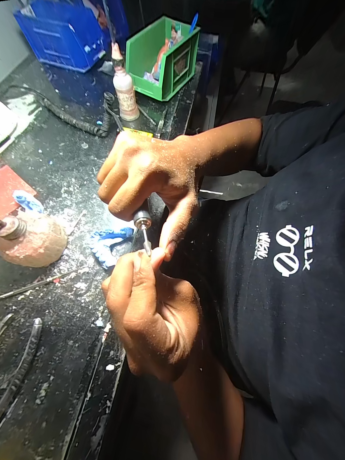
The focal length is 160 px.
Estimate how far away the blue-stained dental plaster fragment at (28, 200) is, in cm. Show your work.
Edge pixels: (14, 190), (42, 213)
True span ~ 6.1 cm
Apparent span = sqrt((42 - 14)**2 + (213 - 190)**2) = 36 px
Depth = focal length * true span / apparent span = 160 * 6.1 / 36 = 27.1 cm
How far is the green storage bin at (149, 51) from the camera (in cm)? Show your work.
Edge pixels: (163, 16), (163, 101)
True span ~ 21.0 cm
Apparent span = 101 - 16 = 85 px
Depth = focal length * true span / apparent span = 160 * 21.0 / 85 = 39.5 cm
